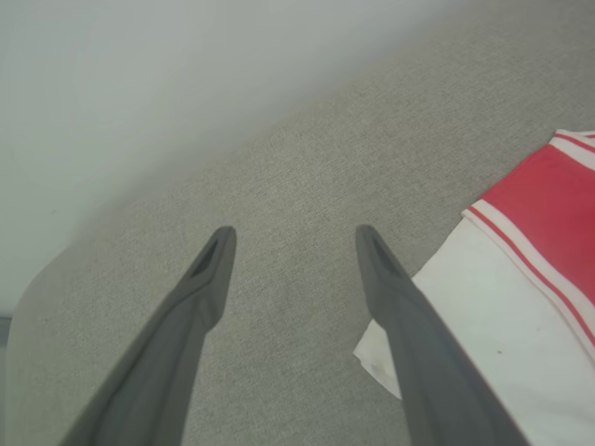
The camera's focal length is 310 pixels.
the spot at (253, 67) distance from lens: 40.1 centimetres
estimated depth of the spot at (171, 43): 33.9 centimetres
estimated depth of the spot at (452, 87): 27.6 centimetres
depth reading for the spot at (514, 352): 18.0 centimetres
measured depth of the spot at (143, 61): 34.4 centimetres
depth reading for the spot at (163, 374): 6.2 centimetres
